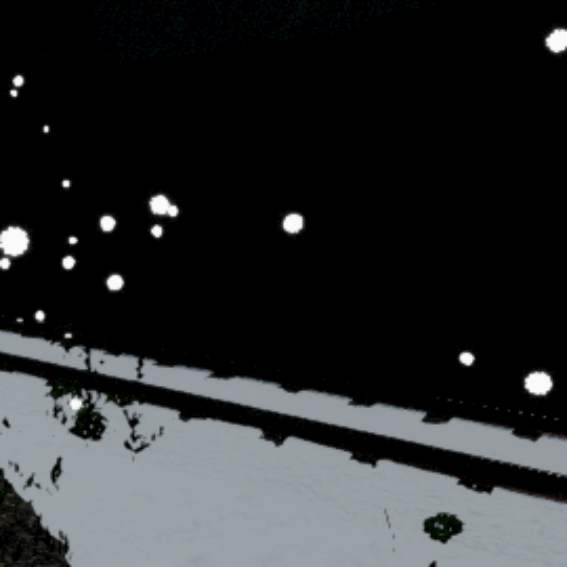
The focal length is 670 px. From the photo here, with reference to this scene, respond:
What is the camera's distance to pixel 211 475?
205 inches

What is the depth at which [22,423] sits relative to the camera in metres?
6.08

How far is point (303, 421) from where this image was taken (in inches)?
237

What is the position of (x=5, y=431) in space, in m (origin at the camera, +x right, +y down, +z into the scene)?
(-2.56, 1.37, 5.74)

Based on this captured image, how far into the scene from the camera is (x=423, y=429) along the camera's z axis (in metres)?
6.99

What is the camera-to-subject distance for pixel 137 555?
12.0 ft

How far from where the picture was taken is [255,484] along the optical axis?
16.7 feet

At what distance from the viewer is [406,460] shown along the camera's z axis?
18.3ft

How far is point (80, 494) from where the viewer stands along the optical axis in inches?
176

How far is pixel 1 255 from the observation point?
14196 mm
